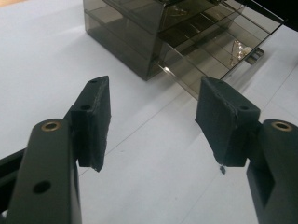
How far from the camera would you say the surface at (87, 114) is in millimeters? No need to be exact.
=> 79 millimeters
Length of the straight line joining the drawer at (218, 44) and the surface at (7, 27) in millimeters? No need to be exact.
=> 334 millimeters
Who's closer to the camera, the drawer at (218, 44) or the surface at (292, 142)?
=> the surface at (292, 142)
Are the camera and the surface at (7, 27) separated by more than 130 millimeters?
=> yes
